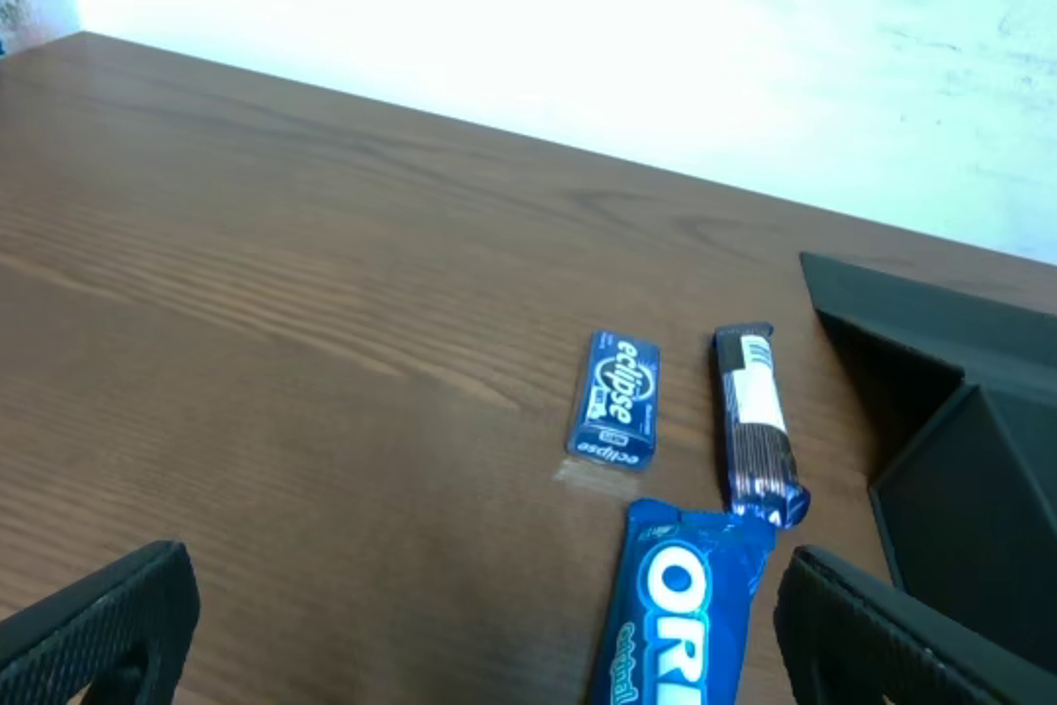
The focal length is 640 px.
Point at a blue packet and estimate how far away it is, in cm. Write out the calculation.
Location: (697, 551)
Endpoints: (613, 597), (746, 626)
Size in the image = √((746 - 613)² + (626 - 597)²) = 136 px
Real size ≈ 4.6 cm
Depth = focal length · real size / size in the image = 640 · 4.6 / 136 = 21.6 cm
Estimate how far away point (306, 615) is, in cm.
23.2
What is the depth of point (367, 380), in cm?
32.5
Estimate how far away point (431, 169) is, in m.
0.512
